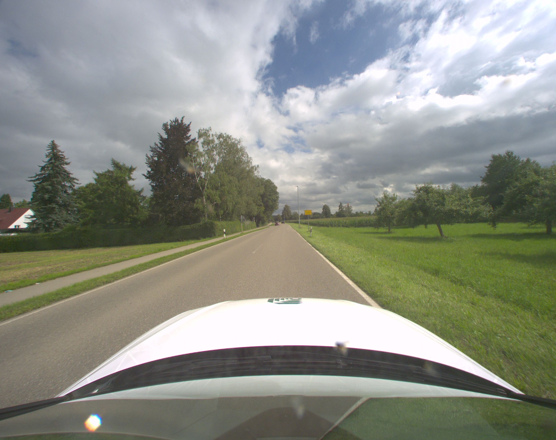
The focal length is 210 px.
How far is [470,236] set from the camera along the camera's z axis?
20.3 meters

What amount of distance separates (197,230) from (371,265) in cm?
2922

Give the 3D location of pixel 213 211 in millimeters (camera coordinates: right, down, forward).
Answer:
(-11456, -1214, 34639)

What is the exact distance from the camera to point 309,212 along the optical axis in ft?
90.7

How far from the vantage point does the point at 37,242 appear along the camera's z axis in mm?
35399

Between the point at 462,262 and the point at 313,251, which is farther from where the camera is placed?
the point at 313,251

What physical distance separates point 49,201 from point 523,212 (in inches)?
2992

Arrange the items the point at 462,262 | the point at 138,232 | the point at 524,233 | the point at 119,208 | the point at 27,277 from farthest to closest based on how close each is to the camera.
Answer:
1. the point at 119,208
2. the point at 138,232
3. the point at 524,233
4. the point at 27,277
5. the point at 462,262

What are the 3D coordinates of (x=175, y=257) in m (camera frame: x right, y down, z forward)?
(-4.77, 1.72, 9.33)

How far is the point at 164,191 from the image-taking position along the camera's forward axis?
3133 cm

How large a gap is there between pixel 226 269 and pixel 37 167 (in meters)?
64.5

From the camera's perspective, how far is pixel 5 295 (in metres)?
7.12

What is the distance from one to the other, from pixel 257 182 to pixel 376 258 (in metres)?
59.4

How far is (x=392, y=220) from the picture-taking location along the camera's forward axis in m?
25.5

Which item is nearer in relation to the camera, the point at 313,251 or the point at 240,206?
the point at 313,251

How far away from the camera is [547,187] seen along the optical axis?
9.78 m

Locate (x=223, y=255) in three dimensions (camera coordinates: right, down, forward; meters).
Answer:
(-2.59, 1.62, 9.22)

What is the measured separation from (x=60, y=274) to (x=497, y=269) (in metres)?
16.6

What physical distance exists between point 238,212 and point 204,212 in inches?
343

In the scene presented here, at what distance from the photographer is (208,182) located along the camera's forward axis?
35011 mm

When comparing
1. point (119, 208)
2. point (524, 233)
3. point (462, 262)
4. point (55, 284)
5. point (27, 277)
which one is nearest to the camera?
point (462, 262)

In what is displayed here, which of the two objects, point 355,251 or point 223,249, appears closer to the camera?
point 355,251

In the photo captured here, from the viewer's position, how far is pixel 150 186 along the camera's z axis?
36761mm
